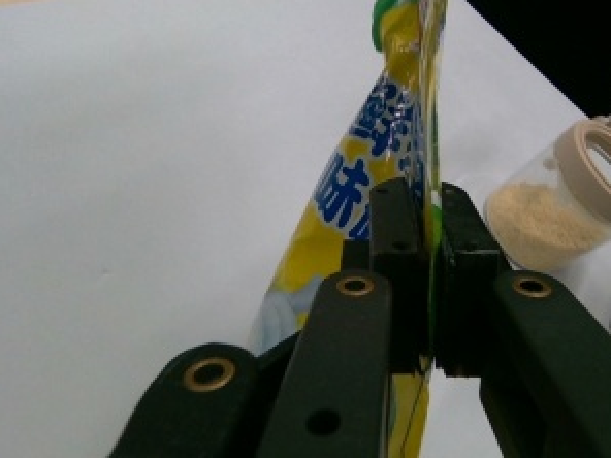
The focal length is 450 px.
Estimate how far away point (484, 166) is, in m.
0.388
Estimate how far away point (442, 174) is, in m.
0.355
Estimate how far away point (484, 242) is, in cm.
8.1
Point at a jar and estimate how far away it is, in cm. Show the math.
Pixel: (583, 194)
Opposite edges: (539, 155), (599, 244)
Span in the image = sqrt((599 - 539)^2 + (244 - 155)^2) = 107 px
True span ≈ 7.2 cm
Depth = focal length * true span / span in the image = 450 * 7.2 / 107 = 30.3 cm
